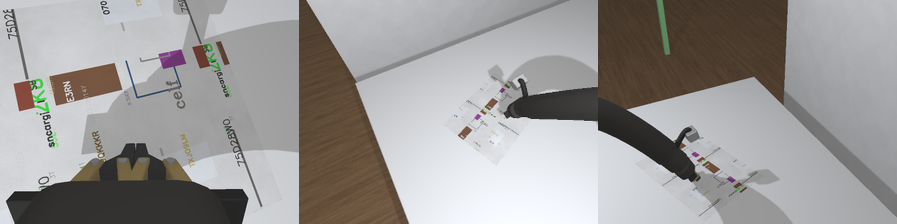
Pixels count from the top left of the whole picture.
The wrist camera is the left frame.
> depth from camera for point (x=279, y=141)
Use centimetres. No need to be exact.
16 cm
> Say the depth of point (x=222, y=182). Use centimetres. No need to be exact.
14 cm
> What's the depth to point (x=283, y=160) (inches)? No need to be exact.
6 in
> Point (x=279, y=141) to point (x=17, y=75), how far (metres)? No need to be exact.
0.22 m
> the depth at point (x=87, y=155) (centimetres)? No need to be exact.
13 cm
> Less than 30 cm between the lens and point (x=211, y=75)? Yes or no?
Yes
